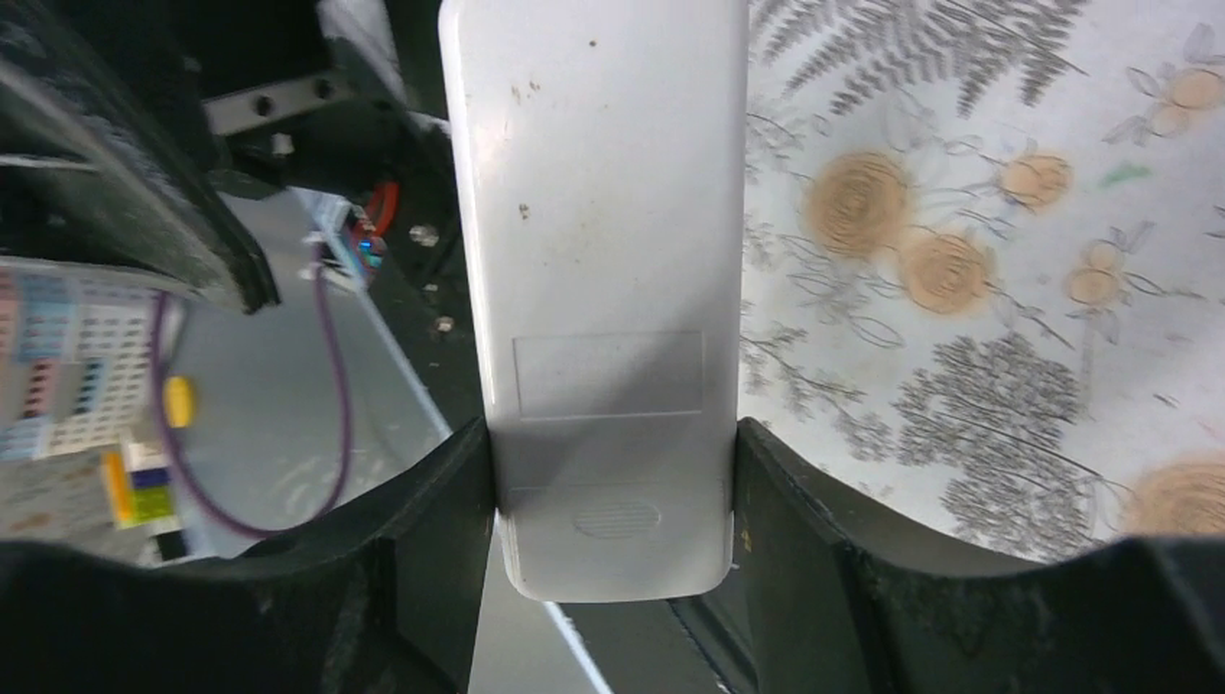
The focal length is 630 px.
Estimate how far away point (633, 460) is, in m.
0.131
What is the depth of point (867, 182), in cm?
23.4
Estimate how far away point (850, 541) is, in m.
0.075
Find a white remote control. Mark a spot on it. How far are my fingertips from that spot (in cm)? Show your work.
Where the fingertips would meet: pixel (615, 431), depth ≈ 14.9 cm
White remote control: pixel (592, 83), depth ≈ 10.6 cm
Ahead = object depth - fingertip depth = 10.6 - 14.9 = -4.3 cm
Right of the fingertips ≈ -0.4 cm
Down from the fingertips ≈ -6.4 cm
Distance = √(ahead² + right² + down²) = √((-4.3)² + (-0.4)² + (-6.4)²) = 7.7 cm
